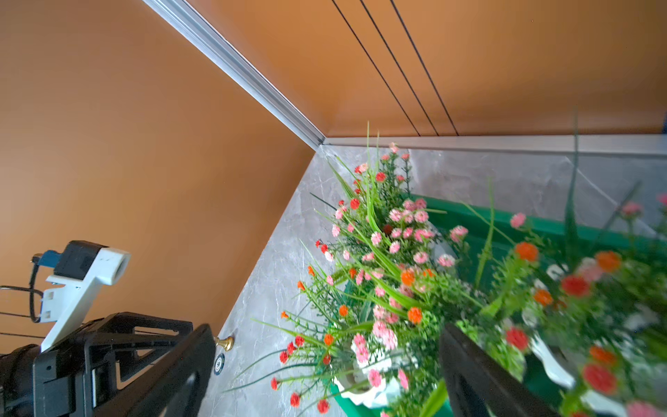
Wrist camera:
(1) The point at 304,160 and the point at 436,380: which one is nearer to the camera?
[a] the point at 304,160
[b] the point at 436,380
Solution: b
(2) Can you tell me whether the point at 380,138 or the point at 443,364 is closer to the camera?
[a] the point at 443,364
[b] the point at 380,138
Solution: a
(3) The point at 93,193 is how far from the camera?
[a] 19.0 in
[b] 2.5 in
[c] 5.0 in
[d] 9.7 in
Solution: a
(4) Is the point at 117,398 nearer than 4 in to the camera or not?
[a] Yes
[b] No
Solution: a
